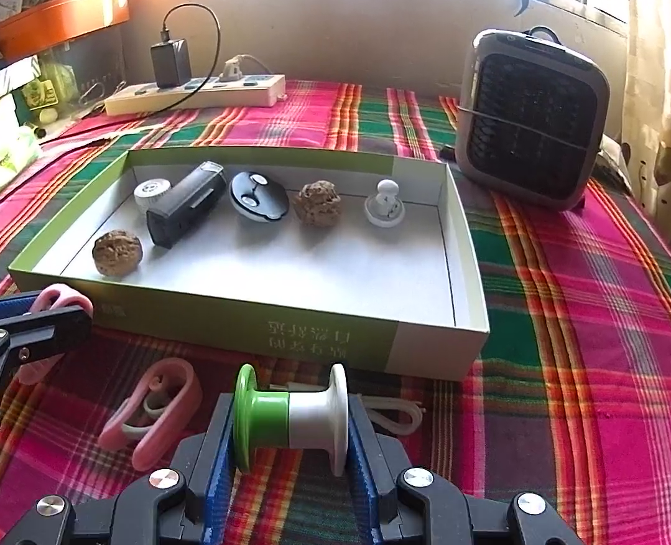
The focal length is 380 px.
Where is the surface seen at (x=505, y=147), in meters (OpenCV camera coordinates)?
(0.133, -0.097, 0.264)

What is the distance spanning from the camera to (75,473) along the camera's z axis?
11.5 cm

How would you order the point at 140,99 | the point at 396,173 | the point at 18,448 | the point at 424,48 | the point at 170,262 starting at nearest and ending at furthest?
the point at 18,448
the point at 170,262
the point at 396,173
the point at 140,99
the point at 424,48

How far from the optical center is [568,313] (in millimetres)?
199

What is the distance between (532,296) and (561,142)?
124mm

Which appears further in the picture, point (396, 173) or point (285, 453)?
point (396, 173)

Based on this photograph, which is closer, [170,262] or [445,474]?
[445,474]

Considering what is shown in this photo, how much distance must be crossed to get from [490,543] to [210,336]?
0.138 metres

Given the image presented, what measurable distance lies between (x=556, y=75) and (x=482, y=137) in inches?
3.18

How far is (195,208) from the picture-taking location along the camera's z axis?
222mm

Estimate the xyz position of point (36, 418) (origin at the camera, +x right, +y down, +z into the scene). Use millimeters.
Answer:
(-139, 66, 129)

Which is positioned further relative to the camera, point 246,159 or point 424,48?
point 424,48

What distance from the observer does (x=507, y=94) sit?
242 mm

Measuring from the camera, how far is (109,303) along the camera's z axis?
6.09 inches

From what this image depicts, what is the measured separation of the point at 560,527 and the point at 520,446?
9.3 centimetres

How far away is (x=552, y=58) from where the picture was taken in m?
0.211

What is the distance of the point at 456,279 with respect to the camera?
0.652 ft

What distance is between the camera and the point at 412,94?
0.504 m

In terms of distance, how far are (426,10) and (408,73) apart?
0.369 feet

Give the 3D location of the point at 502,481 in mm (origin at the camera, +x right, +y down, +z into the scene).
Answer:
(71, 82, 128)

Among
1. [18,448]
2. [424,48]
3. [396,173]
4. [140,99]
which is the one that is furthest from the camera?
[424,48]

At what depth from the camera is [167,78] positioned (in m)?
0.434

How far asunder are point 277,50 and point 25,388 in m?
0.604
